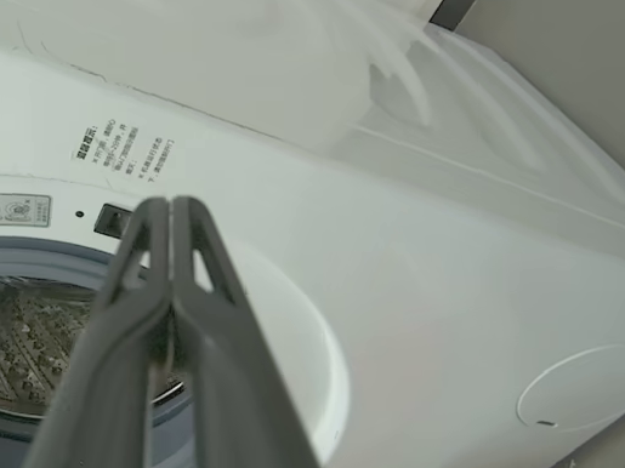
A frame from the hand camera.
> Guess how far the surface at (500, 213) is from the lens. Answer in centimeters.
Somewhere near 41.0 centimeters.
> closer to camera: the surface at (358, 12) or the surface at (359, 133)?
Looks like the surface at (359, 133).
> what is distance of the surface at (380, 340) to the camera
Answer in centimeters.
Estimated at 45.6 centimeters.
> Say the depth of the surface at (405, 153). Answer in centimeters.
It's 41.2 centimeters away.
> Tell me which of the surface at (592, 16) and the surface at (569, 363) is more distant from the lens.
The surface at (592, 16) is further.
